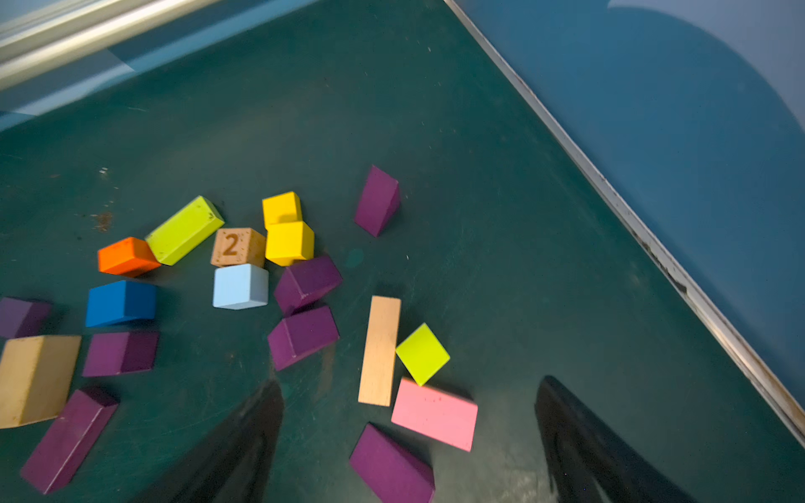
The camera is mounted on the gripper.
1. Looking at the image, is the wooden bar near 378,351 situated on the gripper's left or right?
Left.
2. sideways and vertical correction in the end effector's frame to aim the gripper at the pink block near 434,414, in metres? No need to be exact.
The alignment correction needed for the pink block near 434,414 in the gripper's own frame is 0.02 m right and 0.12 m down.
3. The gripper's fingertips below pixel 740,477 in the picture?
No.
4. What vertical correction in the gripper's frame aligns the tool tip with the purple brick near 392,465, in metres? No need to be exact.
The TCP, moving up or down in the gripper frame to center on the purple brick near 392,465, needs to go 0.14 m down.
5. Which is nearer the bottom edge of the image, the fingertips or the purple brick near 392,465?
The purple brick near 392,465 is closer to the bottom edge than the fingertips.
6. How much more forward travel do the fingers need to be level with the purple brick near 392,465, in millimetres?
Roughly 50 mm.
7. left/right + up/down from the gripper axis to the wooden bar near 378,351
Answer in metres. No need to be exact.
The sideways and vertical offset from the gripper's axis to the wooden bar near 378,351 is 0.02 m left and 0.09 m down.
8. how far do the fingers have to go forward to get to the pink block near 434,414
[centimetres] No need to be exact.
Looks like 7 cm.
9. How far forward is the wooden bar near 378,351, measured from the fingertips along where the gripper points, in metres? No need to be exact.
Approx. 0.10 m.
